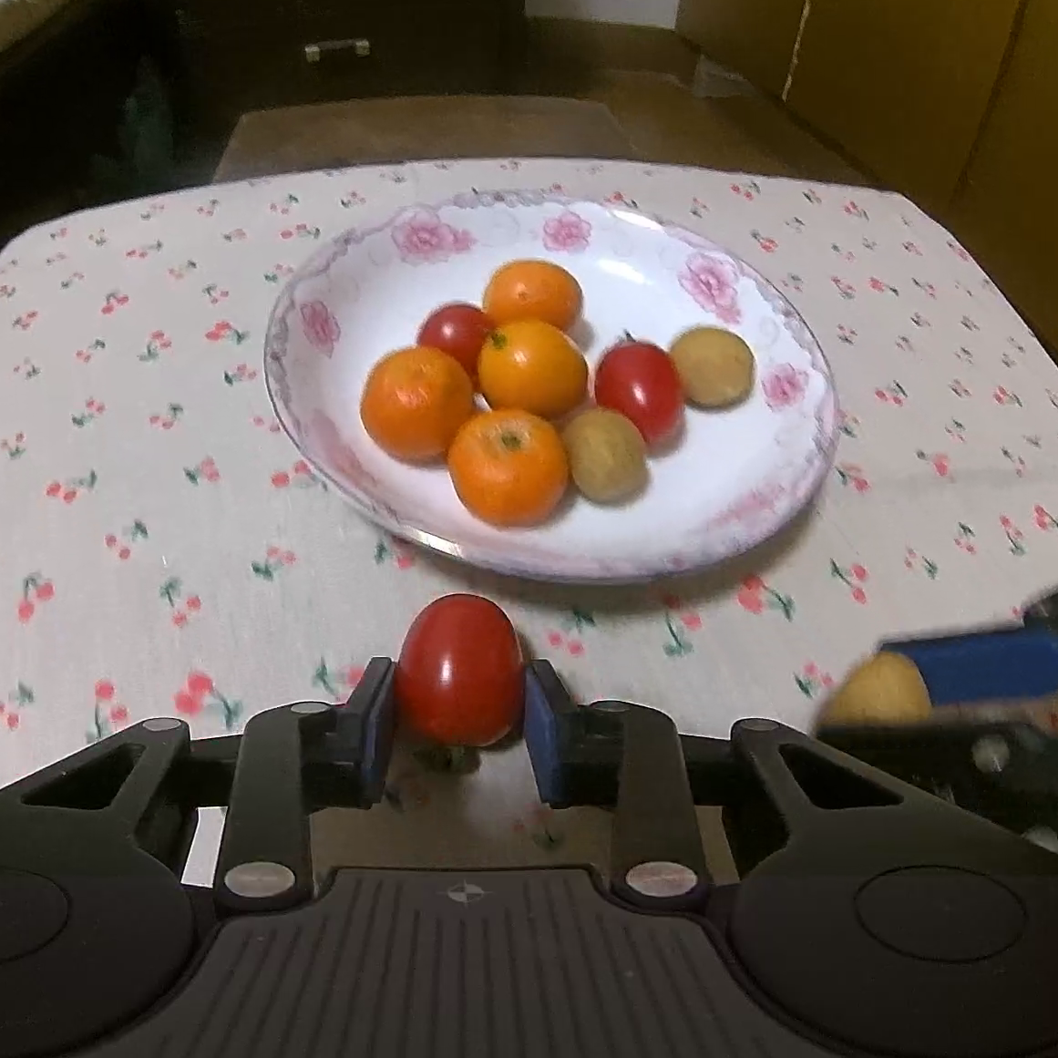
Is the cherry-print cloth located at (x=89, y=533) on the right-hand or left-hand side of the red tomato located at (x=458, y=669) in this picture?
Left.
The red tomato located at (x=458, y=669) is the target. Which way does the white flowered plate located at (x=747, y=467) have to move in the image to reach it, right or left?
Left.
Is the red tomato located at (x=458, y=669) too wide for a parallel gripper with a 1.6 cm stroke? Write 1 for yes and 0 for no.
1
